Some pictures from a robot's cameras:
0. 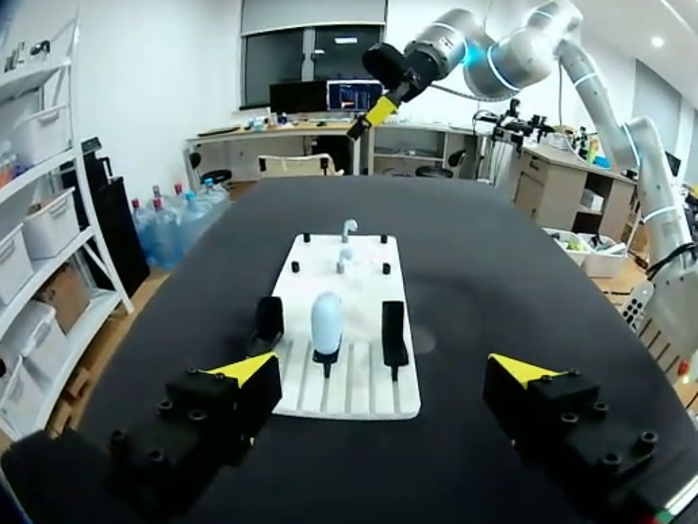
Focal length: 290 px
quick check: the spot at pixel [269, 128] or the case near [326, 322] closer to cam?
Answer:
The case near [326, 322].
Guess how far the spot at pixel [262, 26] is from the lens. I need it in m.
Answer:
About 2.24 meters.
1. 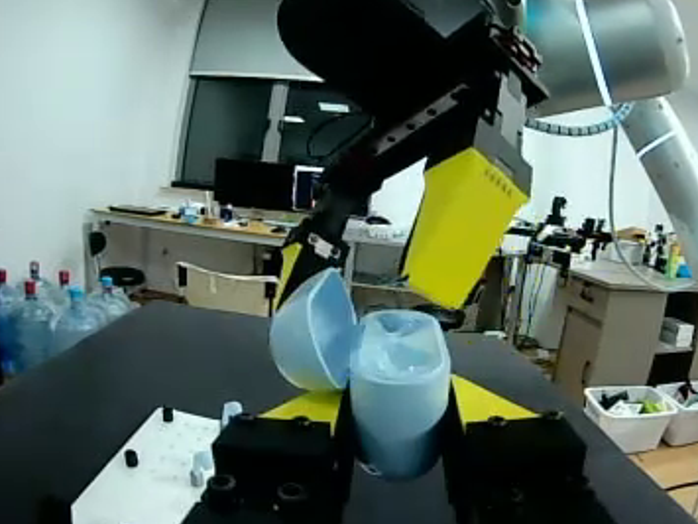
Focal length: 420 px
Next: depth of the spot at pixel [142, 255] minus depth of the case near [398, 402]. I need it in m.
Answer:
About 2.90 meters.
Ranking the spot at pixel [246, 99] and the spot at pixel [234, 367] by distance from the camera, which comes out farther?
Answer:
The spot at pixel [246, 99].
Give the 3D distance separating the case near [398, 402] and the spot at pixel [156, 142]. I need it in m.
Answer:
About 3.45 meters.
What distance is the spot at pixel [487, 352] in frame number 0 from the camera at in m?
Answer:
About 0.26 meters.
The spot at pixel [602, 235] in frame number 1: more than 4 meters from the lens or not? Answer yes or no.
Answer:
No.
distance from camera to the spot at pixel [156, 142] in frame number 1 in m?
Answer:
About 3.01 meters.
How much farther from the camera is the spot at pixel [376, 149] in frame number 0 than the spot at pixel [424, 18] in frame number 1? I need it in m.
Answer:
2.48 meters.
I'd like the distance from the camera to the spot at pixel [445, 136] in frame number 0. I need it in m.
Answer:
About 2.45 meters.
